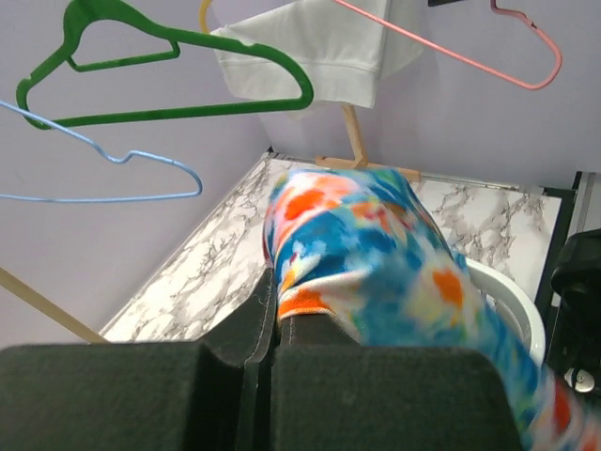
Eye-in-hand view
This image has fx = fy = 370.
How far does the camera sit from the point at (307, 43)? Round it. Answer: Around 24 inches.
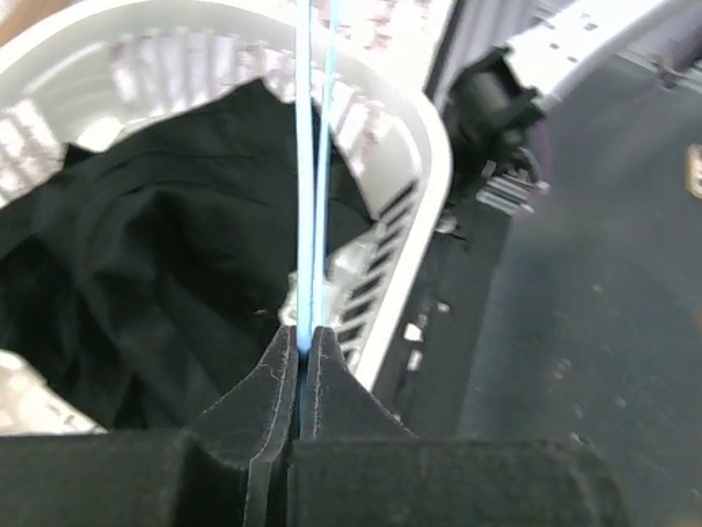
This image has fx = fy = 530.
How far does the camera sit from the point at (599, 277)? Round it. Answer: Around 24 inches.
